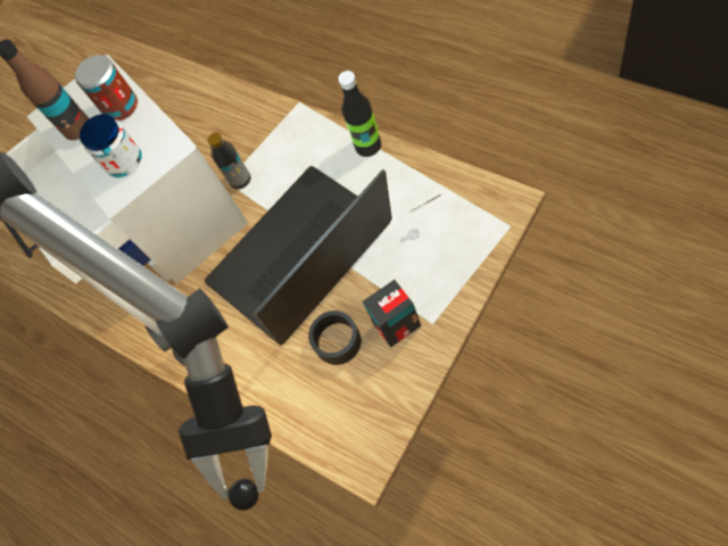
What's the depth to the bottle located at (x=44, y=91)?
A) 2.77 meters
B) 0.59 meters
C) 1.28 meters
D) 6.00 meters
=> C) 1.28 meters
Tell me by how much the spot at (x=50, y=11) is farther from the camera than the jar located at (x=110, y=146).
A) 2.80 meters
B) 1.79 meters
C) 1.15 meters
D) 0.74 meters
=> D) 0.74 meters
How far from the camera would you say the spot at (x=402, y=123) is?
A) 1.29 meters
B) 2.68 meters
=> B) 2.68 meters
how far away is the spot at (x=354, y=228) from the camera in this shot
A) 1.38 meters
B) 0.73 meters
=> A) 1.38 meters
